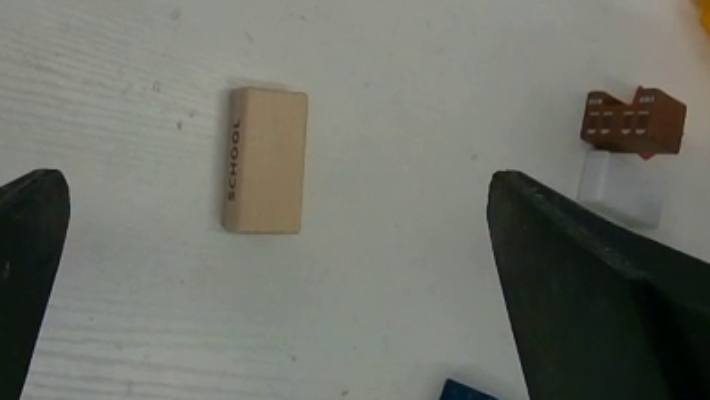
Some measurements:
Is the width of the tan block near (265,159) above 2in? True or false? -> false
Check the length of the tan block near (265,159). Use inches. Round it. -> Approximately 2in.
